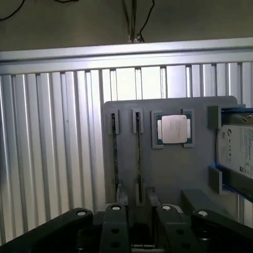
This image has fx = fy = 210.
What's the range from the camera to the silver CPU at column 173, row 129 in centimetres? Leave out the unit.
31.1

does the camera sit more than 10 centimetres from the grey holder at column 173, row 179
yes

In terms of distance to the camera, which is greater: pixel column 126, row 217 or pixel column 73, row 67?
pixel column 73, row 67

